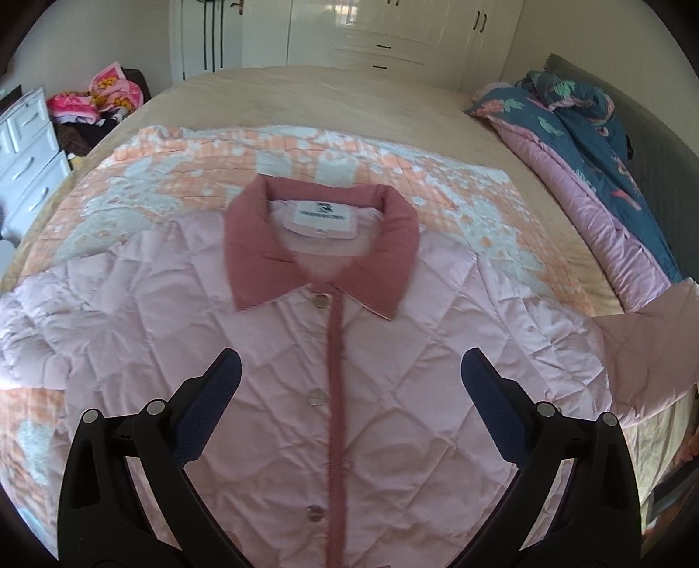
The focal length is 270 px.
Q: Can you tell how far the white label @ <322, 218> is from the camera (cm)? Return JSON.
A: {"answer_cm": 32.4}
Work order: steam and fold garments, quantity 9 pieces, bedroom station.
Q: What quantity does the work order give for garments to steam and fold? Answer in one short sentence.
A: The work order gives a quantity of 9 pieces.
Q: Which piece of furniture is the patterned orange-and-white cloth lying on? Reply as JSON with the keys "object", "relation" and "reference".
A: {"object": "patterned orange-and-white cloth", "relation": "on", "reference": "bed"}
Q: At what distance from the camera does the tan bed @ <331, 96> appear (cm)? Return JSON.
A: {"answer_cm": 74.5}
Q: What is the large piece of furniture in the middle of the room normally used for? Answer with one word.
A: Sleeping
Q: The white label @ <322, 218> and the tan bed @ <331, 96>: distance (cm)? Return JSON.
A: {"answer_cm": 67.8}
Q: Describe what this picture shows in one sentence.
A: A pink quilted jacket with a darker pink collar is spread out on a bed in a bedroom, with a black gripper's two fingers in front of it.
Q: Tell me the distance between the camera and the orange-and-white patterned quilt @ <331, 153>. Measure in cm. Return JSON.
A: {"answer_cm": 45.6}
